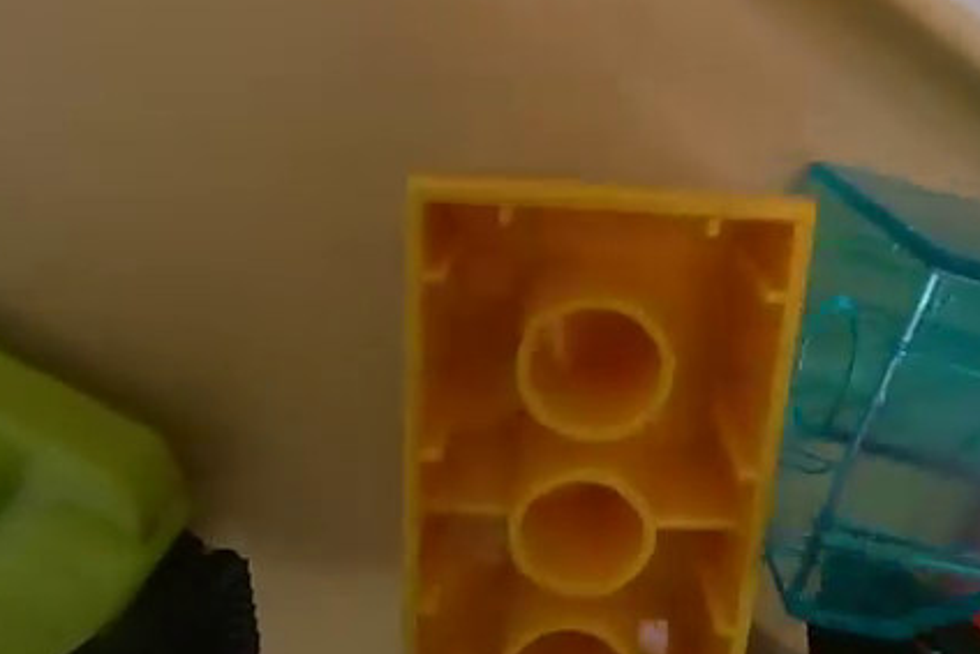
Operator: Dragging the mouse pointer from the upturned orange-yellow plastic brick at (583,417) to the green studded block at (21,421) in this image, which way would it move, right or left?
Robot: left
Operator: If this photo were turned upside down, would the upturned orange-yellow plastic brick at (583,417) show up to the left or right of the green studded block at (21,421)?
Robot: left
